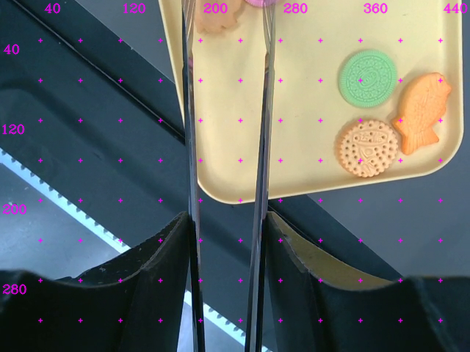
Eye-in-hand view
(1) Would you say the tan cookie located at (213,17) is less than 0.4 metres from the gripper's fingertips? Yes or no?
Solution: Yes
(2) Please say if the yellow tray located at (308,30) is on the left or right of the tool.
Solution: right
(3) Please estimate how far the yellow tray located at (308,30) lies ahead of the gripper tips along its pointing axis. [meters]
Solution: 0.157
